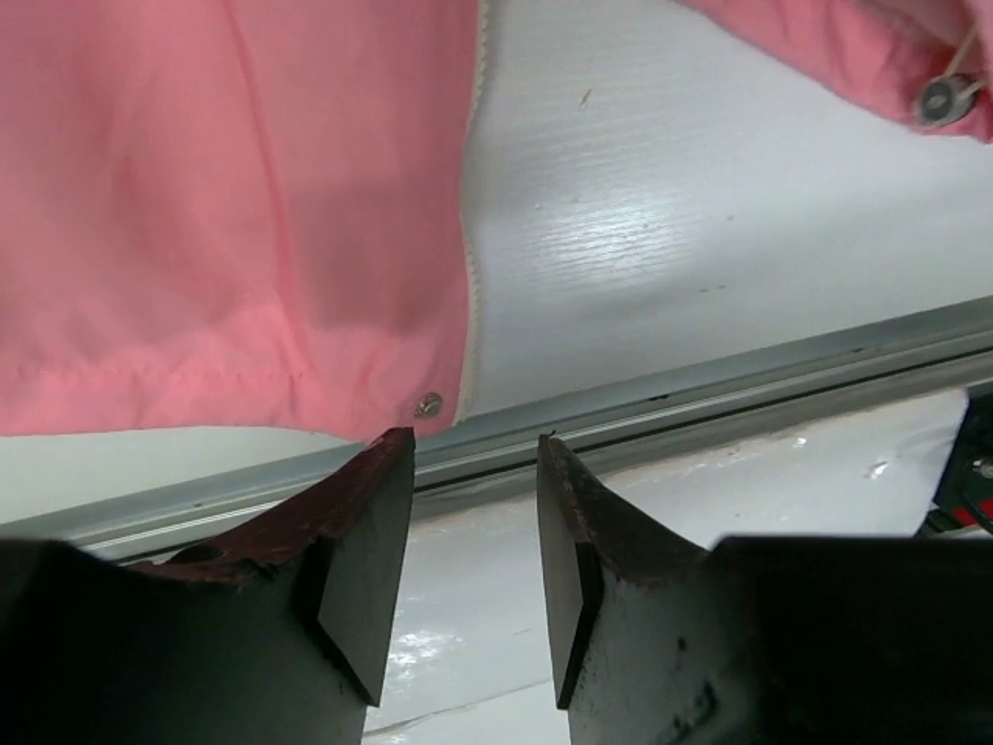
From the camera's view, the metal rail at pixel [745, 382] is on which side of the small metal snap at pixel [429, 404]: right or left?

Right.

Suppose the picture is reflected across a vertical line. Would the small metal snap at pixel [429, 404] then sit to the right or left of the hem at pixel [235, 401]?

Left.

If a cursor that belongs on the hem at pixel [235, 401] sat on the metal rail at pixel [745, 382] instead, which way would it be off, left or right?

Right.

